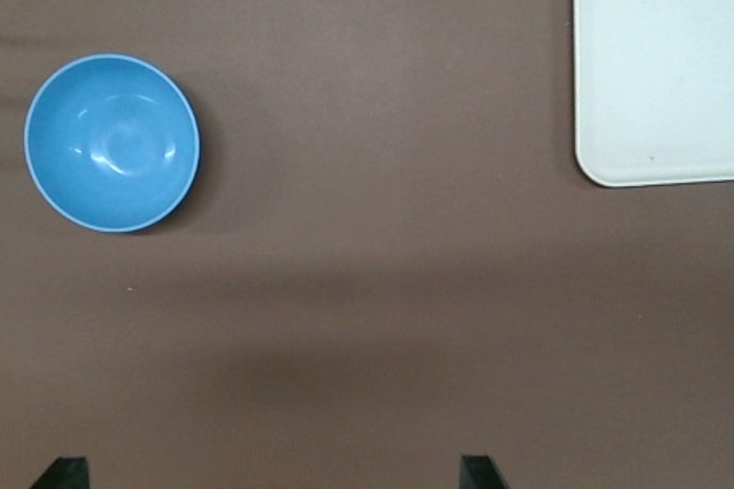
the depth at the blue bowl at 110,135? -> roughly 51.2cm
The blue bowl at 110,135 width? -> roughly 13.2cm
